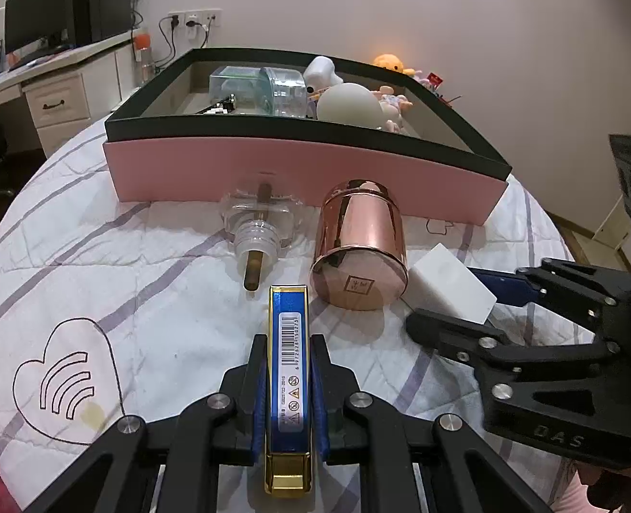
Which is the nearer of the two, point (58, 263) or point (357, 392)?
point (357, 392)

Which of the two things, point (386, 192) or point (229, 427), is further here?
point (386, 192)

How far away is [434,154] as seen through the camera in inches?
6.79

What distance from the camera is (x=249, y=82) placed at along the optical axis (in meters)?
0.27

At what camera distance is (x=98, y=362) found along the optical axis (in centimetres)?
9.6

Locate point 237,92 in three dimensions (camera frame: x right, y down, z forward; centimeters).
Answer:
(-7.8, -17.6, 27.3)

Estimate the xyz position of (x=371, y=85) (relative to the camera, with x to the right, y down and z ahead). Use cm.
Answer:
(7.9, -22.4, 33.9)

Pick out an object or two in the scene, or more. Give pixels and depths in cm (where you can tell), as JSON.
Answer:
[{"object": "clear glass bottle", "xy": [261, 225]}, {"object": "pink storage box", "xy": [292, 173], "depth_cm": 17.3}, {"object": "copper canister", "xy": [359, 250], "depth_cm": 12.1}, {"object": "charger", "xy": [445, 282], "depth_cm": 14.4}]

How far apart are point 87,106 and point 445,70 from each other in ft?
5.18

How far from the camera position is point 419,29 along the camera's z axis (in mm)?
1026

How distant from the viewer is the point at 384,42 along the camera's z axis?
3.570ft

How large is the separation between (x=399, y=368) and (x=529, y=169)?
218.2cm

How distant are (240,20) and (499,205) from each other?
4.327 feet

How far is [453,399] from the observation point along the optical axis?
0.12 m

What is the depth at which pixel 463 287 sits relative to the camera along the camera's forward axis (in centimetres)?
14.5

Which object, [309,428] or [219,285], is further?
[219,285]

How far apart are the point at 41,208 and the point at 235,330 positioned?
17.7 centimetres

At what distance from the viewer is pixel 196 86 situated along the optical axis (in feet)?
0.99
